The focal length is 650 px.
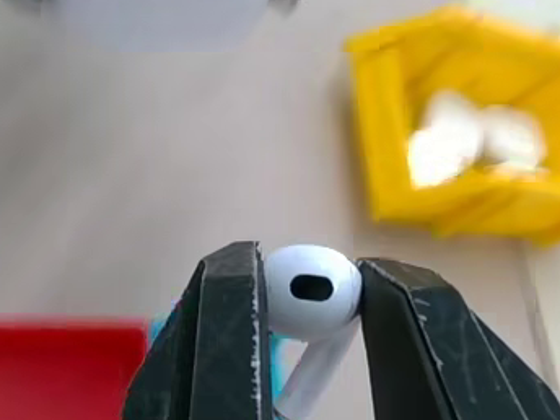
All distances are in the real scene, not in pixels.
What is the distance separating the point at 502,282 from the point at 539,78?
0.139 m

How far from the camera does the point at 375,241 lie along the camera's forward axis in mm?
360

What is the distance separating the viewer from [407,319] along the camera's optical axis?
0.245 feet

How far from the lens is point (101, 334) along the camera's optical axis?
0.833 feet

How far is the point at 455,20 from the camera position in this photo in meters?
0.367

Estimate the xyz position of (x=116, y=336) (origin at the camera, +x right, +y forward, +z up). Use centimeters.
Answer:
(-6.6, 25.7, -5.1)

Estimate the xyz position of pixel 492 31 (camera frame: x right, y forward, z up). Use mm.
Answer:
(123, 378, 103)

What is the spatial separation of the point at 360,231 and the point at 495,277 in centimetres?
9.6

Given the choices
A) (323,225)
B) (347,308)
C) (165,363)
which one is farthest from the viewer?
(323,225)

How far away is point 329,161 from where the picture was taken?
14.57 inches

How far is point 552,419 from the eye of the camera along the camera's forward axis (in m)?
0.063

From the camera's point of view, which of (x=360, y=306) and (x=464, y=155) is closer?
(x=360, y=306)

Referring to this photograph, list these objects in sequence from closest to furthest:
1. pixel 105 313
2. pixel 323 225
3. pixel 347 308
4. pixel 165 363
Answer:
pixel 165 363 < pixel 347 308 < pixel 105 313 < pixel 323 225

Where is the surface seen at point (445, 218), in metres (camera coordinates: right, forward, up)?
(0.092, 0.360, -0.005)

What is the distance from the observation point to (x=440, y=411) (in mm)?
63

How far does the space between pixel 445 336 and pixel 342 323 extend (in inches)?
1.05

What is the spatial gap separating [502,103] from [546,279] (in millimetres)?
123

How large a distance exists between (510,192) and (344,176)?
0.090 m

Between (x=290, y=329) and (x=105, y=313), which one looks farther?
(x=105, y=313)

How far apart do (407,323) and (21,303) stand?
0.226 m

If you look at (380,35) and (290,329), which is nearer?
(290,329)

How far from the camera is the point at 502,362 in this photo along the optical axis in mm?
68

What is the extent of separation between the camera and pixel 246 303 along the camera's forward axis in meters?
0.074
